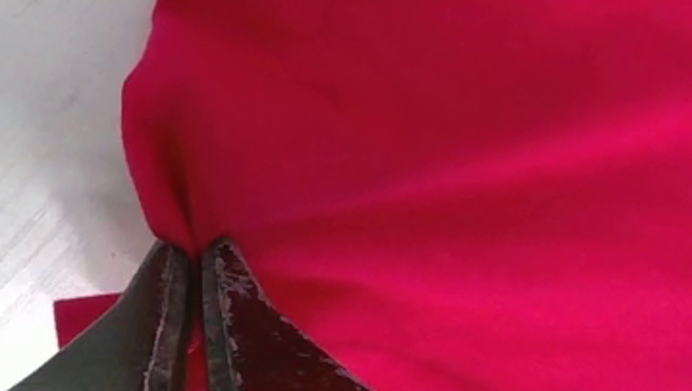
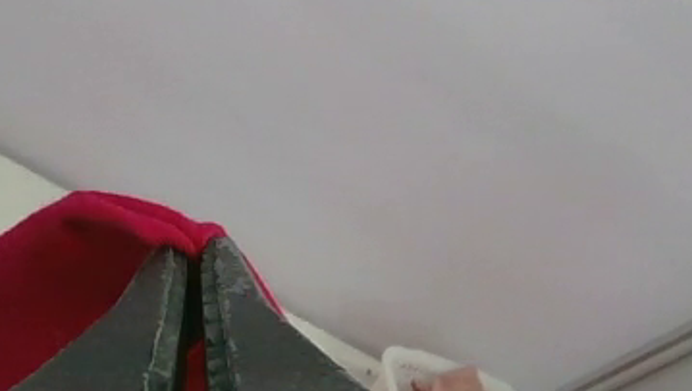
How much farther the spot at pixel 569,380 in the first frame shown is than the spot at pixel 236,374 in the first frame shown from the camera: 4.3 in.
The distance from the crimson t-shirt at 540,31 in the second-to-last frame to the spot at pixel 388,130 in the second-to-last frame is 1.3 in.
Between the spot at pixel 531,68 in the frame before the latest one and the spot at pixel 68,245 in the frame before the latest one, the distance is 3.8 in.
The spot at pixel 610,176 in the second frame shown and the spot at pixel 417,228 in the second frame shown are 8.5 in apart.
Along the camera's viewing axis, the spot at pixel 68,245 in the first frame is 6.5 in out.
